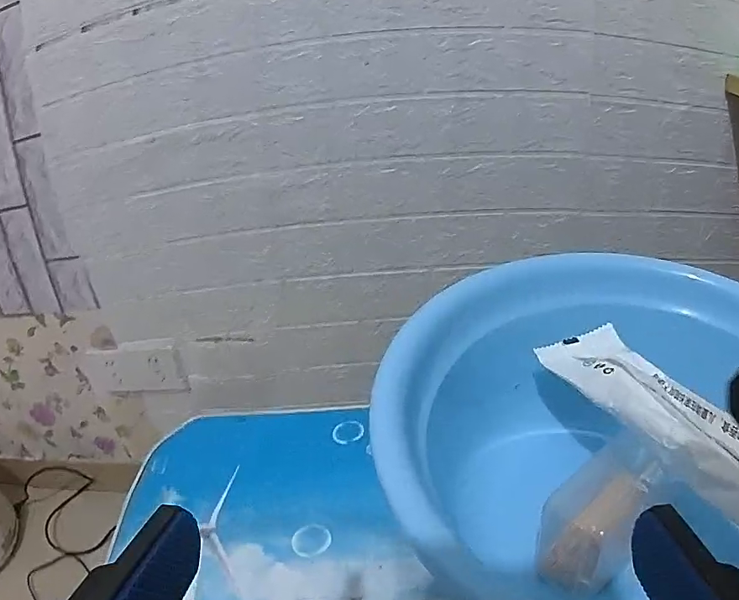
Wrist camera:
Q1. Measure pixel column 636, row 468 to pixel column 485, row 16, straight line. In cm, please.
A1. roughly 50.4 cm

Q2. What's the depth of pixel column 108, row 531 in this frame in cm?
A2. roughly 86.2 cm

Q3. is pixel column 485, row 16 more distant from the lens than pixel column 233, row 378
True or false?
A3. false

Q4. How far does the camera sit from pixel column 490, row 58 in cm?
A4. roughly 53.1 cm

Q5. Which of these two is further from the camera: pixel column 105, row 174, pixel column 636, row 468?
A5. pixel column 105, row 174

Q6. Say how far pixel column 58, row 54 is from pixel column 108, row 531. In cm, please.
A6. roughly 84.9 cm

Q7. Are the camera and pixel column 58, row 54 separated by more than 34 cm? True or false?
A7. true

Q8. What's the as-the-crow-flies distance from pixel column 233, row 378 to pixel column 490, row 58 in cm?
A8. roughly 59.0 cm

